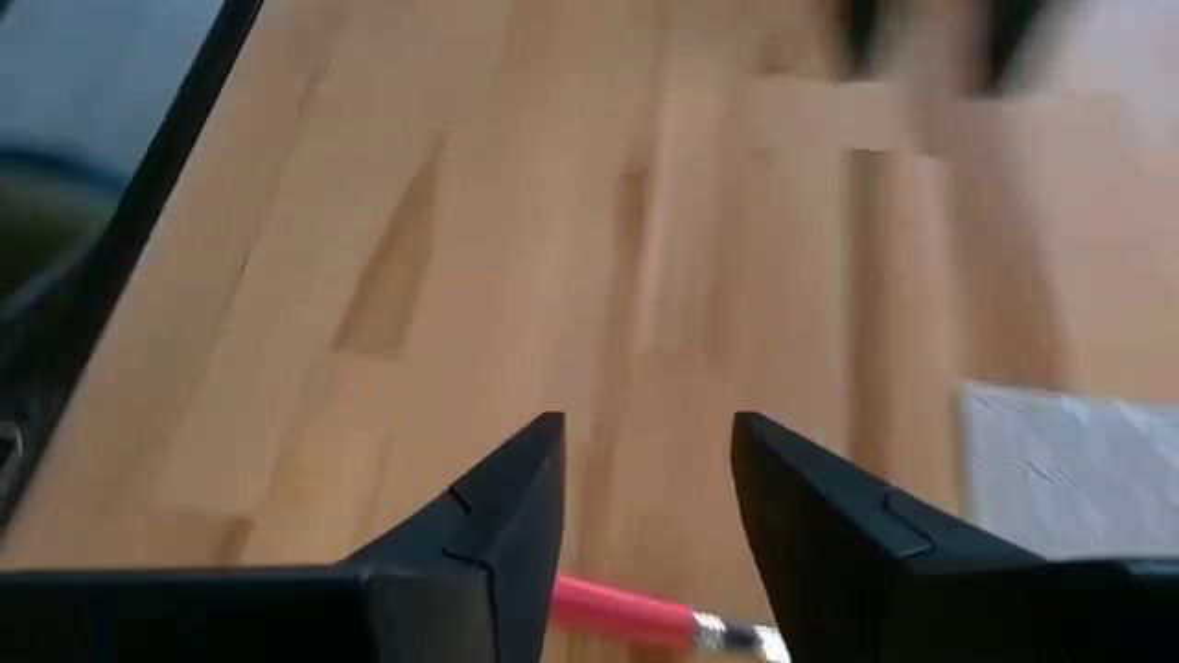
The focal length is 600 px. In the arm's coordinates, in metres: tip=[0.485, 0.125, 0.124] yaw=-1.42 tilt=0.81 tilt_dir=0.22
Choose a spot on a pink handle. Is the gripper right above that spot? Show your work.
Pink handle: pixel (618, 604)
Spot straight below the gripper: (652, 528)
Gap right in the image ~ -0.013 m
Gap up in the image ~ -0.026 m
Image right, in the arm's axes = (cos(yaw), sin(yaw)) = (cos(-1.42), sin(-1.42)) = (0.150, -0.989)
Image up, in the arm's axes = (-sin(yaw), cos(yaw)) = (0.989, 0.150)
Move = gap right * image right + gap up * image up = -0.013 * (0.150, -0.989) + (-0.026) * (0.989, 0.150) = (-0.028, 0.009) m
Target = tip + move = (0.485, 0.125) + (-0.028, 0.009) = (0.457, 0.134) m
Distance to move = sqrt((-0.028)**2 + 0.009**2) = 0.029 m
Lined up (within 0.02 m)? 0.029 >= 0.02, so no
